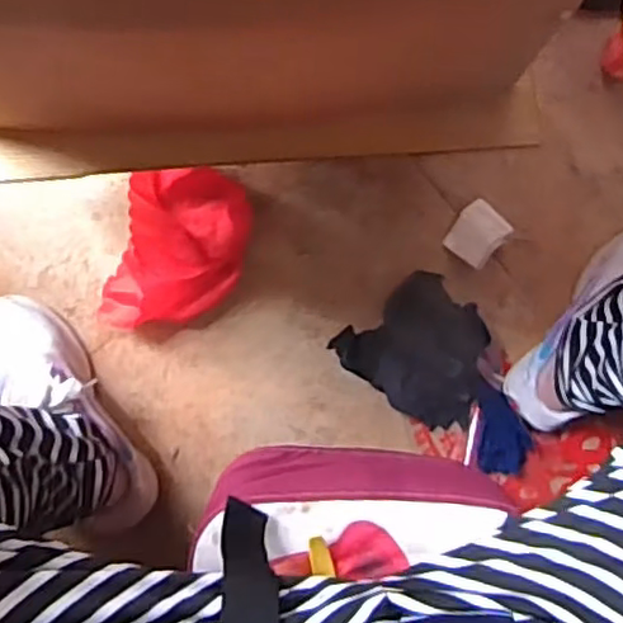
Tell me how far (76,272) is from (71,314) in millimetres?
43

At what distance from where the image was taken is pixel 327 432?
0.830m

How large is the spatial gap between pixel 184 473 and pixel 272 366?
5.60 inches

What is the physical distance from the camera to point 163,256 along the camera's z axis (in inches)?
30.54

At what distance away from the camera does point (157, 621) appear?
1.370ft

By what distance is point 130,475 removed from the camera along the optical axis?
77.1 centimetres

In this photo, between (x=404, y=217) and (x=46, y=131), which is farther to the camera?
(x=404, y=217)

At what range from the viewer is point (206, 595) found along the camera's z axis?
1.420ft

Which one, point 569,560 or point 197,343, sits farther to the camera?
point 197,343

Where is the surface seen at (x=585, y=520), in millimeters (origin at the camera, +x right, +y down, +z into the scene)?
(156, 118, 431)

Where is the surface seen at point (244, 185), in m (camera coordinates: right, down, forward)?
(-0.069, -0.132, 0.814)

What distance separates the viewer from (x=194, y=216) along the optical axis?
81.1cm

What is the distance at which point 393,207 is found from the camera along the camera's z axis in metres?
0.835

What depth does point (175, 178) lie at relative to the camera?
0.802m

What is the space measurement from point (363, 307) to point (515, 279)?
177 mm

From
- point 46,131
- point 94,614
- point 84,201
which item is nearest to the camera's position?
point 94,614

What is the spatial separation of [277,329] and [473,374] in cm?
21.3

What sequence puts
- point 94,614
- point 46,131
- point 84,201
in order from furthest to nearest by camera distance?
point 84,201, point 46,131, point 94,614

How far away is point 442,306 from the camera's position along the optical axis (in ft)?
2.568

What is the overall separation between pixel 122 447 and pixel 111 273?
0.599 ft

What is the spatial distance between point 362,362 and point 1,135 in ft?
1.391

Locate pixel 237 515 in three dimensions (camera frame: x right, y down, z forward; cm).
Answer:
(-4.7, 13.3, 51.6)
